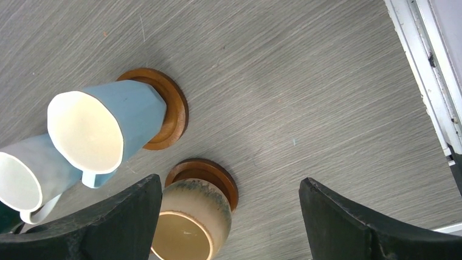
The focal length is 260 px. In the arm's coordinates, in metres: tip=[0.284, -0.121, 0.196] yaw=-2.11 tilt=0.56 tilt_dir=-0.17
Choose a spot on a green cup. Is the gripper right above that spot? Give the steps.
Green cup: pixel (0, 220)
Spot straight below the gripper: (266, 112)
Offset right in the picture ≈ -0.381 m
Offset up in the picture ≈ -0.164 m
Picture right, in the arm's axes = (cos(yaw), sin(yaw)) = (cos(-2.11), sin(-2.11)) = (-0.513, -0.858)
Picture up, in the arm's axes = (-sin(yaw), cos(yaw)) = (0.858, -0.513)
Move = offset right × picture right + offset up × picture up = -0.381 × (-0.513, -0.858) + (-0.164) × (0.858, -0.513) = (0.055, 0.411) m
Target = tip + move = (0.284, -0.121) + (0.055, 0.411) = (0.339, 0.290) m
Length of the move = √(0.055² + 0.411²) = 0.415 m
Lined up (within 0.02 m)? 0.415 ≥ 0.02, so no
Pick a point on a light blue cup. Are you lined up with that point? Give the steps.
Light blue cup: pixel (104, 118)
Spot straight below the gripper: (266, 112)
Offset right in the picture ≈ -0.131 m
Offset up in the picture ≈ 0.015 m (measured parallel to the ground, though from here the point appears below the landing spot)
Picture right, in the arm's axes = (cos(yaw), sin(yaw)) = (cos(-2.11), sin(-2.11)) = (-0.513, -0.858)
Picture up, in the arm's axes = (-sin(yaw), cos(yaw)) = (0.858, -0.513)
Move = offset right × picture right + offset up × picture up = -0.131 × (-0.513, -0.858) + 0.015 × (0.858, -0.513) = (0.080, 0.105) m
Target = tip + move = (0.284, -0.121) + (0.080, 0.105) = (0.364, -0.016) m
Length of the move = √(0.080² + 0.105²) = 0.132 m
Lined up (within 0.02 m)? 0.132 ≥ 0.02, so no
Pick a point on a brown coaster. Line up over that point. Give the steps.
Brown coaster: pixel (199, 168)
Spot straight below the gripper: (266, 112)
Offset right in the picture ≈ -0.088 m
Offset up in the picture ≈ -0.081 m
Picture right, in the arm's axes = (cos(yaw), sin(yaw)) = (cos(-2.11), sin(-2.11)) = (-0.513, -0.858)
Picture up, in the arm's axes = (-sin(yaw), cos(yaw)) = (0.858, -0.513)
Move = offset right × picture right + offset up × picture up = -0.088 × (-0.513, -0.858) + (-0.081) × (0.858, -0.513) = (-0.024, 0.117) m
Target = tip + move = (0.284, -0.121) + (-0.024, 0.117) = (0.260, -0.004) m
Length of the move = √((-0.024)² + 0.117²) = 0.119 m
Lined up to begin with (within 0.02 m)? 0.119 ≥ 0.02, so no
